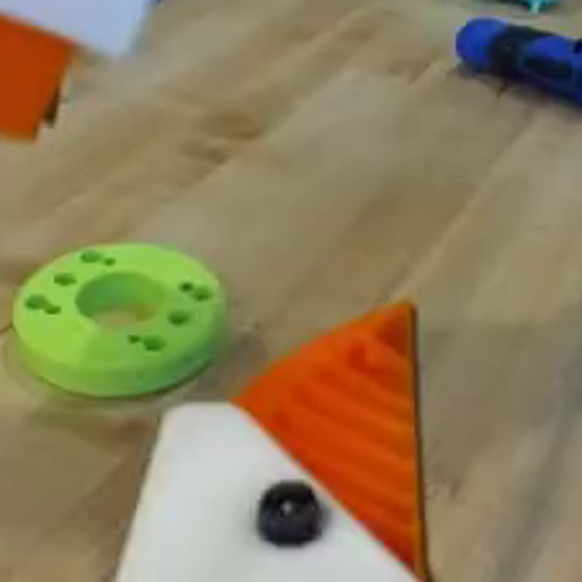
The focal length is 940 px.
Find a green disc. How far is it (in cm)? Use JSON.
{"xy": [119, 310], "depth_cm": 42.8}
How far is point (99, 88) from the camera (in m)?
0.602
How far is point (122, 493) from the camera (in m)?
0.350
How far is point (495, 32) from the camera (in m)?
0.671
